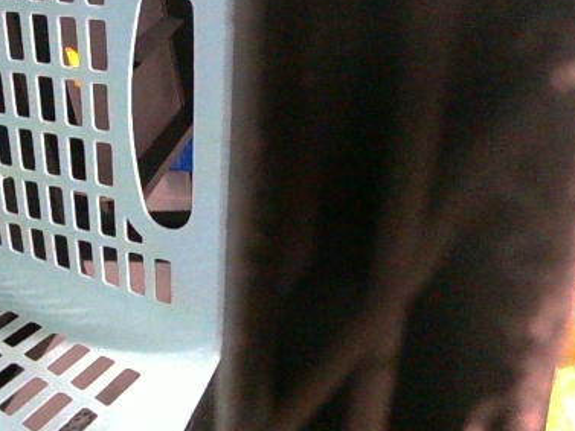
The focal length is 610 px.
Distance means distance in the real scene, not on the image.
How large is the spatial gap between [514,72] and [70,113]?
0.849ft

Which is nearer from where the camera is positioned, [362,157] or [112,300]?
[362,157]

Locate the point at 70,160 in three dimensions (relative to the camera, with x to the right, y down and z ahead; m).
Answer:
(-0.104, -0.026, 0.282)

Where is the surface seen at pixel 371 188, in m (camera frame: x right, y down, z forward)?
(0.008, -0.003, 0.058)

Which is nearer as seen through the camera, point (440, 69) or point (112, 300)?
point (440, 69)

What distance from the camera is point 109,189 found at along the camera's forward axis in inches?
10.96

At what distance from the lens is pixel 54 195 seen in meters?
0.298

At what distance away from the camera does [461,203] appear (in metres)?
0.058

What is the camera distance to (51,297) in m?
0.307

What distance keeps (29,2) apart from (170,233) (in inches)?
4.72

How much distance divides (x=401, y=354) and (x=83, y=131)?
0.784 ft

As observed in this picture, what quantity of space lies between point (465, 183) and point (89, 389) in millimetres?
252

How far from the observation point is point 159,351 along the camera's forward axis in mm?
294

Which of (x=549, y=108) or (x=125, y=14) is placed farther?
(x=125, y=14)

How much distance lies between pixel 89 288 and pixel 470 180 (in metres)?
0.279

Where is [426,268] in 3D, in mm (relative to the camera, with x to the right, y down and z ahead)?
(13, 5, 60)

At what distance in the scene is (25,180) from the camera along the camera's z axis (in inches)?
11.75

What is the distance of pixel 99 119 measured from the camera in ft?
0.877

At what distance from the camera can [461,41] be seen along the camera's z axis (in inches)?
2.12

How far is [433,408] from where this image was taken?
2.52 inches
